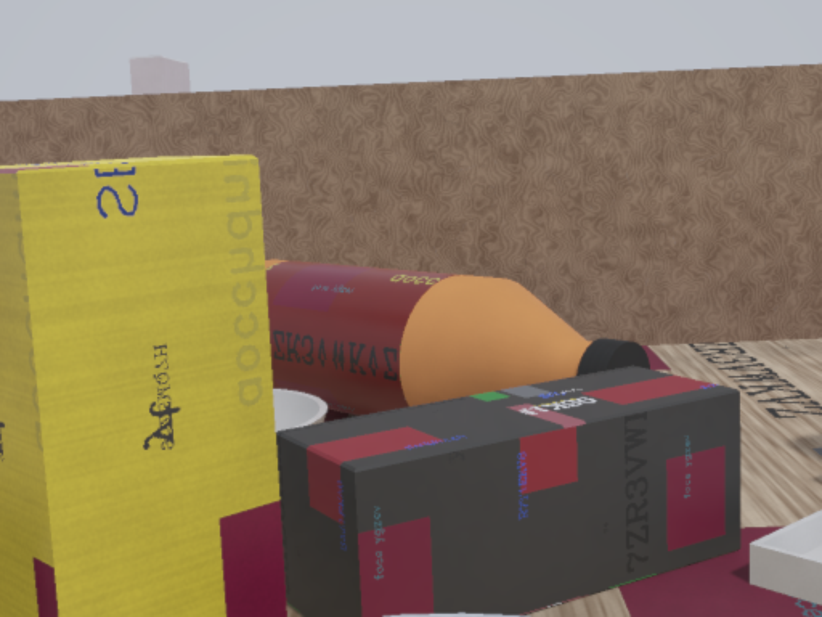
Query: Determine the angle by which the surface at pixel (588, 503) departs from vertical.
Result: about 0°
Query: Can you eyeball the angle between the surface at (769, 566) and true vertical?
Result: about 0°
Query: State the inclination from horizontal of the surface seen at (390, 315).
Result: about 54°
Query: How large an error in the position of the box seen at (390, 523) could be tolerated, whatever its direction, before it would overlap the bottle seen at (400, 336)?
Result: about 39 mm
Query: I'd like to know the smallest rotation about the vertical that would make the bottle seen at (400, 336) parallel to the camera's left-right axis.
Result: about 46°
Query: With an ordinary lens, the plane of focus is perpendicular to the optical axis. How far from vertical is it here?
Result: about 9°
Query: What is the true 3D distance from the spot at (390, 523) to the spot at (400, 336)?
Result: about 196 mm
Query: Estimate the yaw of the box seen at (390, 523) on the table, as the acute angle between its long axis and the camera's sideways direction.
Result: about 31°
